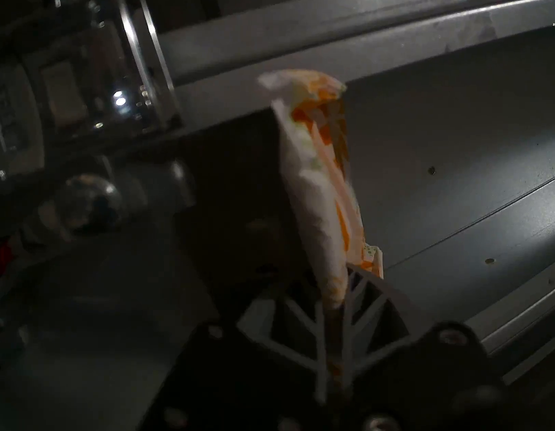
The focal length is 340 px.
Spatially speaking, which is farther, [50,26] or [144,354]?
[144,354]

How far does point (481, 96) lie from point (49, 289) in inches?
8.81

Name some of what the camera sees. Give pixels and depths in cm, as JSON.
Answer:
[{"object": "chute rail", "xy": [422, 14], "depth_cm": 8.6}]

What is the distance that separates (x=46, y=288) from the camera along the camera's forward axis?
0.07 m

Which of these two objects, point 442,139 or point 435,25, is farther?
point 442,139

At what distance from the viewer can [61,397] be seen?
0.08m

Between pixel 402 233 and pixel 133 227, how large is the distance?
15.2cm

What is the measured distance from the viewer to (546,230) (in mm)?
205

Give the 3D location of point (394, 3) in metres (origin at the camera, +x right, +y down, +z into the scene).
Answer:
(0.032, -0.061, 0.084)

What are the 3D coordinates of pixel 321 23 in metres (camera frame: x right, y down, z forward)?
(0.011, -0.051, 0.082)

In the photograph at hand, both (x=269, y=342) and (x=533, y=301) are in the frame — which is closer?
(x=269, y=342)

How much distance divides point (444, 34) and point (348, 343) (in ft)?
0.30

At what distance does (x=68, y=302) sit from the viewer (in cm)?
7.5

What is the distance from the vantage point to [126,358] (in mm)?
79

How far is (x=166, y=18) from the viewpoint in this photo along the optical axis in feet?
0.49

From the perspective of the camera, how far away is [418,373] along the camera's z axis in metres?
0.06

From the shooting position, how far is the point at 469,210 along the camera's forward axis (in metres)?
0.19
